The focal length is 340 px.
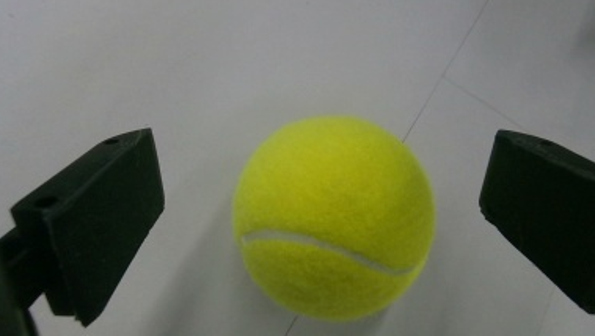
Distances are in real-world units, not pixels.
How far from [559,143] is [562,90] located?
0.120 ft

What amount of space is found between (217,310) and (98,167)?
8.2cm

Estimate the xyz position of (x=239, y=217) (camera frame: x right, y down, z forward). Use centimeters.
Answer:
(-1.7, 1.5, 10.2)

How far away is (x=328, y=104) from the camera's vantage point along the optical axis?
6.66 inches

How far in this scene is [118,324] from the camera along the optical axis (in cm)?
12.4

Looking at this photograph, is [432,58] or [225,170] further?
[432,58]

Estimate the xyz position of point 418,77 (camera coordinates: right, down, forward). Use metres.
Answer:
(0.065, -0.049, 0.183)

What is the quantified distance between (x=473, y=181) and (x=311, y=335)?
0.105 m

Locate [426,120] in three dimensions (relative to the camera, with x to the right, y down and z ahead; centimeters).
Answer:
(6.6, -2.5, 17.4)

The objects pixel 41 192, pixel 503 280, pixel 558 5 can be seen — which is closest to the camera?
pixel 41 192

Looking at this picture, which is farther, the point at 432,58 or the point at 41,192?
the point at 432,58

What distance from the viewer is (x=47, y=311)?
0.123m

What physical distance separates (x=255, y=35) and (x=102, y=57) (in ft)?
0.244

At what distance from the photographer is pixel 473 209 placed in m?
0.160

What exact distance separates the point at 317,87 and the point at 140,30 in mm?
93

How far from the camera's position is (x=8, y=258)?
56mm

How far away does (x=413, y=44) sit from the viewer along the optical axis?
19.1 cm

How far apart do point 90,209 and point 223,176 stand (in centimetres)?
8.5

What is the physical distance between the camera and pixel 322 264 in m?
0.086

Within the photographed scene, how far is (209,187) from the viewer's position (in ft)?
0.481

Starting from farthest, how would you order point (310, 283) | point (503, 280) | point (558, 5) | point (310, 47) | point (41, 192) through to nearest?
point (558, 5) → point (310, 47) → point (503, 280) → point (310, 283) → point (41, 192)

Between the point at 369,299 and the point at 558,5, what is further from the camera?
the point at 558,5

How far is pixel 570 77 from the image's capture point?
19.9 cm
